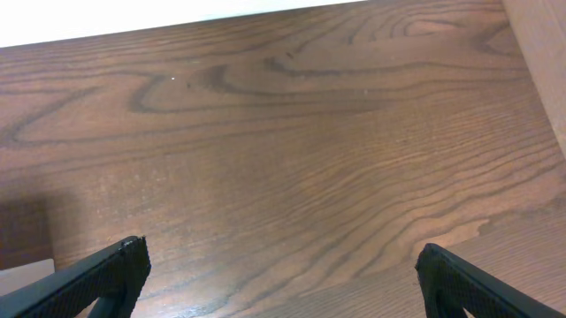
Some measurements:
Q1. Could you check which is nearer to the camera, the surface at (x=195, y=84) or the surface at (x=493, y=36)?
A1. The surface at (x=195, y=84)

Q2. What is the distance between the camera and the surface at (x=513, y=177)?
A2. 15 inches

Q3. Estimate depth: the surface at (x=311, y=109).
A3. 14 inches

Q4. How far off is the surface at (x=475, y=130) from whoever took this picture?
A4. 16 inches

Q5. Determine whether the surface at (x=332, y=221) is positioned at a distance of less than 10 inches from the camera. Yes or no?
A5. No

Q6. Kindly provide the distance between the surface at (x=493, y=36) and the surface at (x=94, y=299).
A6. 22 inches

Q7. Give the depth of the surface at (x=94, y=299) relative to the camera.
A7. 3 inches

